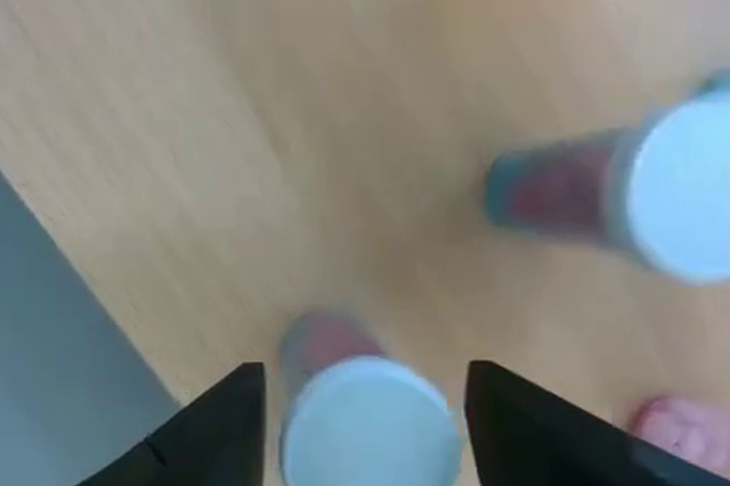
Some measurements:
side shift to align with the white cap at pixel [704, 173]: right: 0.045 m
